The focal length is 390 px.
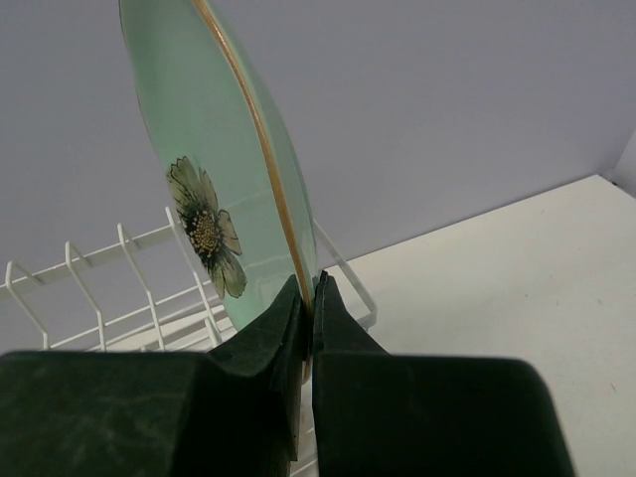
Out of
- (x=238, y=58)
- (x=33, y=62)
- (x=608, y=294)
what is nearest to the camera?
(x=238, y=58)

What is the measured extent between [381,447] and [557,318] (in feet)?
1.868

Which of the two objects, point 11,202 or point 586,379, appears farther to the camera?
point 586,379

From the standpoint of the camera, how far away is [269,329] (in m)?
0.093

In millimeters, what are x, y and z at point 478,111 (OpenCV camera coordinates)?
(197, -161, 500)

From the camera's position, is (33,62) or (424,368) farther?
(33,62)

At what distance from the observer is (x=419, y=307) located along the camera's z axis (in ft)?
1.745

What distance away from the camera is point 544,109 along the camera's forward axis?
0.545 m

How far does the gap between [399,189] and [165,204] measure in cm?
30.2

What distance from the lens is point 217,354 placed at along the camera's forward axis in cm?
7.6

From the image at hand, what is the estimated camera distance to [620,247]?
58.1 centimetres

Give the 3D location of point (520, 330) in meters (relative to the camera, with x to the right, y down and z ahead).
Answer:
(0.249, 0.120, 0.497)

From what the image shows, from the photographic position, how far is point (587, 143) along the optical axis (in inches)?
25.14

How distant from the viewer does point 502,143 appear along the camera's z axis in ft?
1.832

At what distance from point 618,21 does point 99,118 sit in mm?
610

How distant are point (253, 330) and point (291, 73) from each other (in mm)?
337

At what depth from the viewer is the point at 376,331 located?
51.2 centimetres
